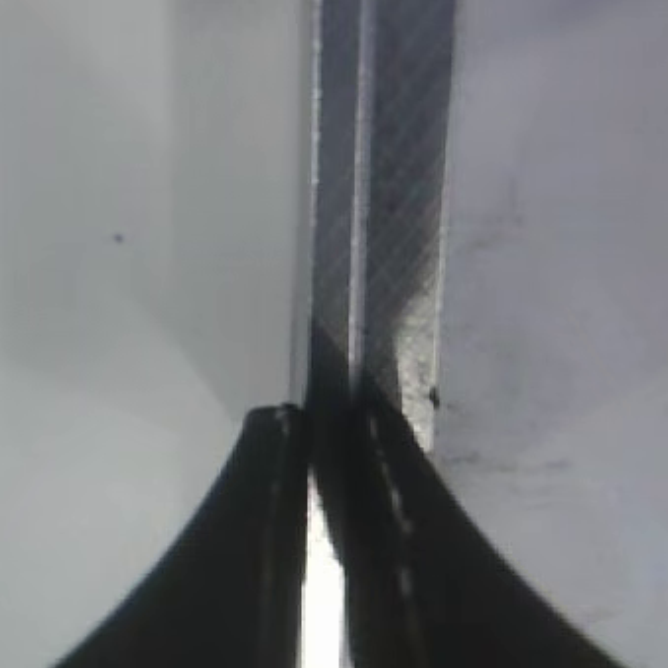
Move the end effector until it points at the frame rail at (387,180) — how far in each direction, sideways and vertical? right: 0.7 cm and up: 4.0 cm
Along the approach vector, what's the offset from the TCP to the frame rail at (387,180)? 0.9 cm
